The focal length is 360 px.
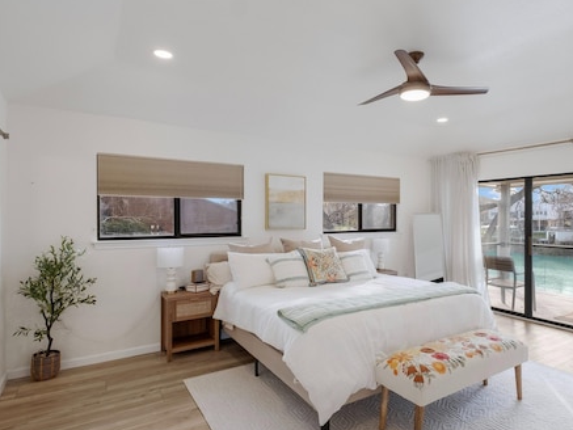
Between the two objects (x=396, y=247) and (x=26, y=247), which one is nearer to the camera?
(x=26, y=247)

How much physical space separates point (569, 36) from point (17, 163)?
430 cm

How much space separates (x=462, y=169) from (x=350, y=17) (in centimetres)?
372

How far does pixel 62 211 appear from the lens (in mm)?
3538

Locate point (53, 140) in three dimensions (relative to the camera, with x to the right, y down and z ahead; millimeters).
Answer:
(-2021, -651, 3513)

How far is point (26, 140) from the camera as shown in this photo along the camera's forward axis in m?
3.43

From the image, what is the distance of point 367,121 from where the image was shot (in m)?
4.07

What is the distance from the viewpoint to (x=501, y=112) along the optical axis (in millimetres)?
3508

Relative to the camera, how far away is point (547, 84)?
2778mm

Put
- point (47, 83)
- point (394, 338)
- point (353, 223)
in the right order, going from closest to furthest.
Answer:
point (394, 338), point (47, 83), point (353, 223)

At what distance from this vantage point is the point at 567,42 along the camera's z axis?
2.14 metres

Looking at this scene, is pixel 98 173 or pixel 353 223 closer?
pixel 98 173

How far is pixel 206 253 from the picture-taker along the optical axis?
4.07 metres

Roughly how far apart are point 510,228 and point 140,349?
15.6 ft

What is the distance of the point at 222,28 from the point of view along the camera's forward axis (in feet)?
7.60

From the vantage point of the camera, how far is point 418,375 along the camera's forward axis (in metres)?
2.02

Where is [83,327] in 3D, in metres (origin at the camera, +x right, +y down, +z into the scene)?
(-1.83, 1.04, 3.59)

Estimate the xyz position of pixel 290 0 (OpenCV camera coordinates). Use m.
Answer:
(0.04, -1.14, 1.96)

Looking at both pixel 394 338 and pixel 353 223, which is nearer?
pixel 394 338

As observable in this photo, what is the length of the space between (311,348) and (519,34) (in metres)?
2.35

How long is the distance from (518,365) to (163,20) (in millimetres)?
3314

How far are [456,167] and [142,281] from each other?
4390mm

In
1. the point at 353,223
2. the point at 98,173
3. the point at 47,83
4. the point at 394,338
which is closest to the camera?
the point at 394,338
